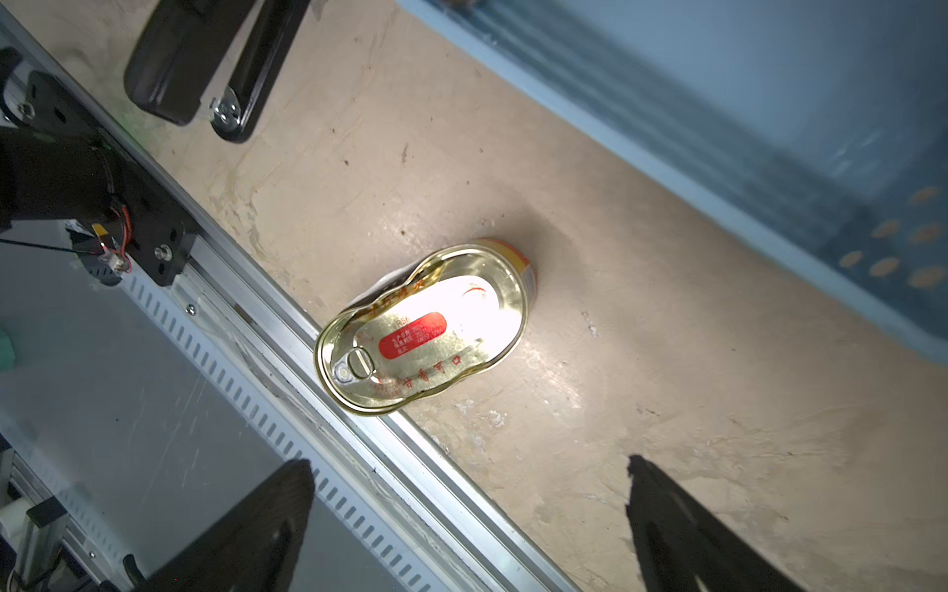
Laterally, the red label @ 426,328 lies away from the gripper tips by 2.6 cm left.
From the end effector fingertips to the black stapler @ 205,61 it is 25.7 cm.
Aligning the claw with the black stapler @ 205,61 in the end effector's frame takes 15.7 cm left and 11.4 cm up.
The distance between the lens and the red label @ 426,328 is 19.1 cm.
